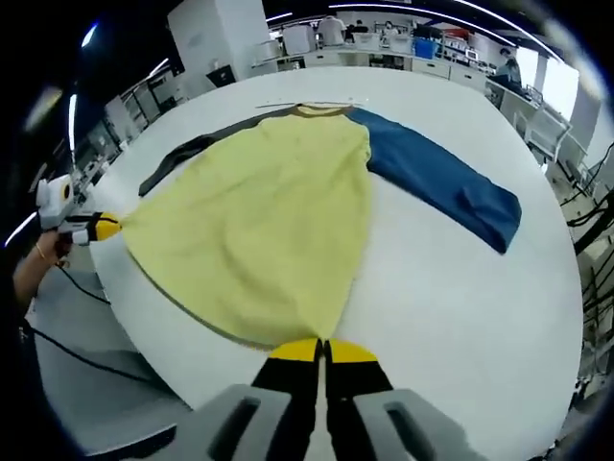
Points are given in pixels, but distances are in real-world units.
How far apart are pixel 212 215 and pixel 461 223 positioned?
283 millimetres

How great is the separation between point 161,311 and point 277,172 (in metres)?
0.221

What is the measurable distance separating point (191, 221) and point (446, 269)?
288 mm

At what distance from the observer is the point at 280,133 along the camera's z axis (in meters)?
0.308

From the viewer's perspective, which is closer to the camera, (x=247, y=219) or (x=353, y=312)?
(x=353, y=312)

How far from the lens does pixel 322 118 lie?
322mm

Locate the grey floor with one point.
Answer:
(86,395)

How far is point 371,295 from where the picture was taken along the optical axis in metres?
0.156

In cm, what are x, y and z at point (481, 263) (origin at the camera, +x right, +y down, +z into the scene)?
(16.2, 1.9, 15.0)

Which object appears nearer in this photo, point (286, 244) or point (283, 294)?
point (283, 294)

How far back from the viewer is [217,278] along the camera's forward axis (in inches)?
6.68

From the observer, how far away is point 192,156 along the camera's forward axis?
0.361 metres

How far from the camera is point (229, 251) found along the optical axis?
175mm

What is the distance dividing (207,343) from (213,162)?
27.1 centimetres

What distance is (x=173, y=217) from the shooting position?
0.755 ft

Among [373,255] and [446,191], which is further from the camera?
[446,191]

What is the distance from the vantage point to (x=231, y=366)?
139 millimetres

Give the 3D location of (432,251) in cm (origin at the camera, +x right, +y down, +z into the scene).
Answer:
(10.8, 0.6, 16.8)
